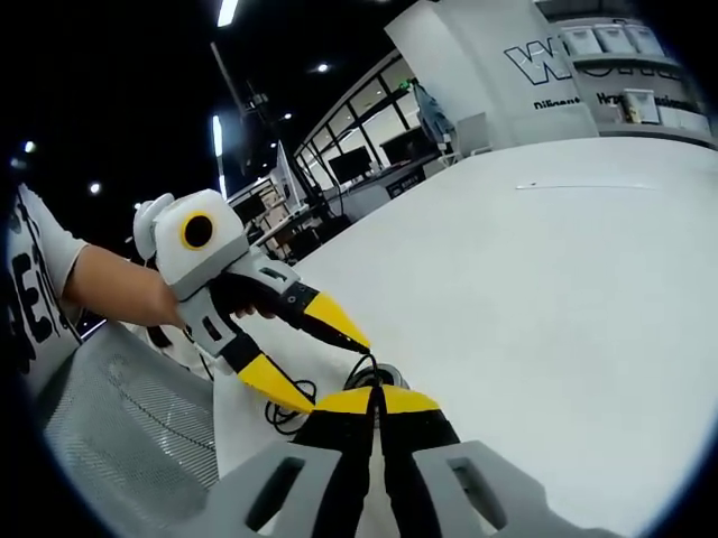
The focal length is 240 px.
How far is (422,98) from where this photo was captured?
1802mm

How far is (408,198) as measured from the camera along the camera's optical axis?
653 mm

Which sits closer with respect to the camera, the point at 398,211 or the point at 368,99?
the point at 398,211

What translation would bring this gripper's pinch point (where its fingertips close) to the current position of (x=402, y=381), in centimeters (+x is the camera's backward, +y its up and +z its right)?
(-1.1, -0.5, 1.6)

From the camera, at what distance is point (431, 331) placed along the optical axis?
18.2 centimetres

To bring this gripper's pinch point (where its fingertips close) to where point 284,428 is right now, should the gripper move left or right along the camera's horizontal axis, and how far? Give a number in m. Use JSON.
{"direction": "left", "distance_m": 0.074}

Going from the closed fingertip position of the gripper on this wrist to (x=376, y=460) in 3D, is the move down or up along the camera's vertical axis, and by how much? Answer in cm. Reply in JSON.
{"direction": "down", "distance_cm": 4.4}

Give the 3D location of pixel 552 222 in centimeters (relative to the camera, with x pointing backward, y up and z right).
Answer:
(-21.5, 6.3, 21.7)

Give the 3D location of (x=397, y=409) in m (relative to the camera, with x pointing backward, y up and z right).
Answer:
(-0.080, -0.052, 0.011)

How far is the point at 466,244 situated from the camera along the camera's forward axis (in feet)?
0.900

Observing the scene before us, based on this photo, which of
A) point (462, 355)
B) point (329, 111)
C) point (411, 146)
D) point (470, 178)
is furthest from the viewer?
point (329, 111)

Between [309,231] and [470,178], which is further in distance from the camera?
[309,231]

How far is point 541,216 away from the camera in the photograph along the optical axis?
0.781ft

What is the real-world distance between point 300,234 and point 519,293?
3.108 meters

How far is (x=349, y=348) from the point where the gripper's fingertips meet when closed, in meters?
0.029

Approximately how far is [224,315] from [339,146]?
474.9 centimetres

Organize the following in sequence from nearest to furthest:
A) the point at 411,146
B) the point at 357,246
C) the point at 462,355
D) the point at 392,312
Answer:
the point at 462,355 → the point at 392,312 → the point at 357,246 → the point at 411,146

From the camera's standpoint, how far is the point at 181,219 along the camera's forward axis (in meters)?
0.121

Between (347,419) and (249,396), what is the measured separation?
20.1 cm

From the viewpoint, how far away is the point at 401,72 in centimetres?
248.3

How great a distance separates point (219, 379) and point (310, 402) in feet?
0.847

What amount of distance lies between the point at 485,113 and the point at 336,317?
238.7cm

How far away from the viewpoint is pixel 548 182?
31.5 centimetres

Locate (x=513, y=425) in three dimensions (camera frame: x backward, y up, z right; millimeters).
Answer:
(-86, -77, 73)

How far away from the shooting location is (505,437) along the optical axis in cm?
8.3

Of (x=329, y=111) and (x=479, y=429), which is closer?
(x=479, y=429)

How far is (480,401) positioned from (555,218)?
24.4 centimetres
